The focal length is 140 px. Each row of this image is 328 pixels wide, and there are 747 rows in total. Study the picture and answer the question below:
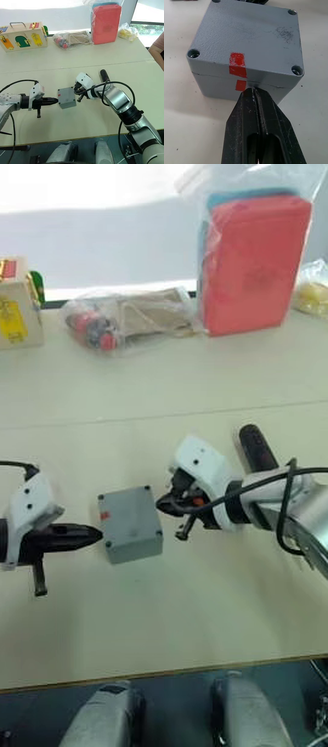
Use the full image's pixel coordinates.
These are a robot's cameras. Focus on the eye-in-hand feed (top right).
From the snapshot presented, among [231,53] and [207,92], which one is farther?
[207,92]

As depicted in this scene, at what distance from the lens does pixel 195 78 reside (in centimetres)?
10.1

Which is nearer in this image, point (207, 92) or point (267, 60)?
point (267, 60)

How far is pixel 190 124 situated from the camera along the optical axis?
119 millimetres

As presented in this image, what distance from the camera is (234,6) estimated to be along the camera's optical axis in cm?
10.9

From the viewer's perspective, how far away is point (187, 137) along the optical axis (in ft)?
0.371

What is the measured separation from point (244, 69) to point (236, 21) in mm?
43

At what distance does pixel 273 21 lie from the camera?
0.349ft

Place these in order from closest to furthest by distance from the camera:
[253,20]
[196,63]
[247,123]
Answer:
[247,123]
[196,63]
[253,20]

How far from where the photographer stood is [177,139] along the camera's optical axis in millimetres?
112

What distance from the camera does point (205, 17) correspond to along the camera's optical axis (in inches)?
3.89

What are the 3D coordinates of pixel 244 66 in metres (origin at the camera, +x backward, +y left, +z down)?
(-0.080, 0.001, -0.009)

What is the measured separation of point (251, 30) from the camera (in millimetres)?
98

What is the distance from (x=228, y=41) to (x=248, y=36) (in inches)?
0.59

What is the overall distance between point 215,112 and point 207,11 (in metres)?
0.086

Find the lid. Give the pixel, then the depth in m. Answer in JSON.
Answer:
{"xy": [246, 34], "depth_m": 0.095}

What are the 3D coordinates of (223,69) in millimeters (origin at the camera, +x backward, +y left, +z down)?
(-85, 14, -8)
